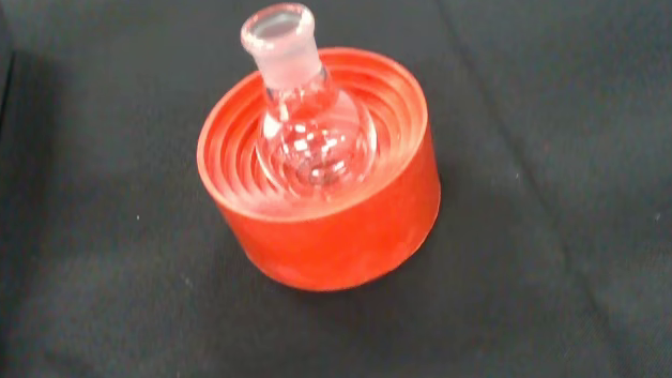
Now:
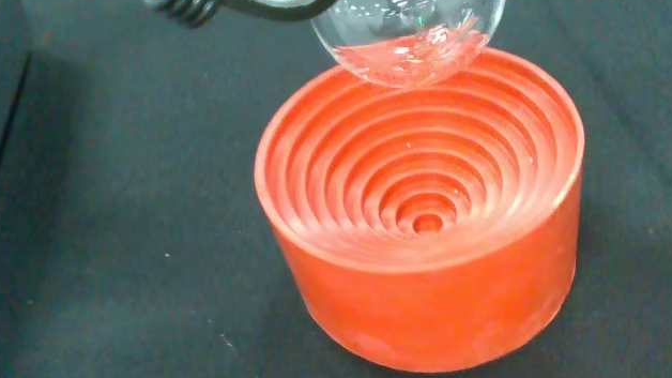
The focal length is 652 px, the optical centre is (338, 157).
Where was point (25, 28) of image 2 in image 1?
[7, 32]
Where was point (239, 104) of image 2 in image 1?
[191, 93]
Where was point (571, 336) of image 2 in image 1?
[431, 260]
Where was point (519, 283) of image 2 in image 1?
[383, 224]
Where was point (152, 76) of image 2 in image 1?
[119, 71]
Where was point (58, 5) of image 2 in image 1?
[34, 9]
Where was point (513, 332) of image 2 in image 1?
[386, 259]
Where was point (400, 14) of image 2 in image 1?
moved
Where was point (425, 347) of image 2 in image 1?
[323, 272]
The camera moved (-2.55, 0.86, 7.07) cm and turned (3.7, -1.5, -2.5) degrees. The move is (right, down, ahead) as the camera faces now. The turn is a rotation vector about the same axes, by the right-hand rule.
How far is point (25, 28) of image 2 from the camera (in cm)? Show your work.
In image 1: (7, 32)
Lens distortion: small
Corrected for the turn = (7, 32) rotated by (-3.7, 1.5, 2.5) degrees = (36, 63)
Disparity in y = 63 - 28 = 35 px
Pixels from centre = 63 - 157 = -94 px
Depth = (focal length * move down - pixels from centre * move ahead) / disparity = (652 * 0.86 - (-94) * 7.07) / 35 = (560.72 - (-664.58)) / 35 = 1225.3 / 35 = 35.0 cm
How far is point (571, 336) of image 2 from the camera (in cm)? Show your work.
In image 1: (431, 260)
Lens distortion: small
Corrected for the turn = (431, 260) rotated by (-3.7, 1.5, 2.5) degrees = (444, 309)
Disparity in x = 444 - 571 = -127 px
Pixels from centre = 444 - 338 = 106 px
Depth = (focal length * move right - pixels from centre * move ahead) / disparity = (652 * (-2.55) - 106 * 7.07) / (-127) = (-1662.6 - 749.42) / (-127) = -2412.02 / (-127) = 19.0 cm
